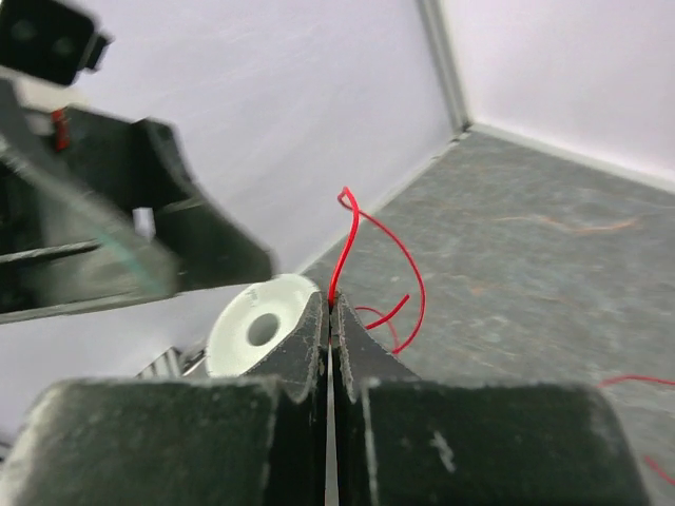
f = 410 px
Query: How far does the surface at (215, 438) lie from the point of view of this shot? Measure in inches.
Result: Roughly 1.2 inches.
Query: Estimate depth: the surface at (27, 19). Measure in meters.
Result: 0.190 meters, roughly.
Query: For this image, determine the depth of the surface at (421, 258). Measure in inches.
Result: 25.5 inches, roughly.
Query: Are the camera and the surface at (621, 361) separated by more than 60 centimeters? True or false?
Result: false
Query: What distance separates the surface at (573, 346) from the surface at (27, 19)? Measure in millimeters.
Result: I get 542 millimeters.
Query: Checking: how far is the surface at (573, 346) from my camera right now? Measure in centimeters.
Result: 46.6 centimeters, roughly.
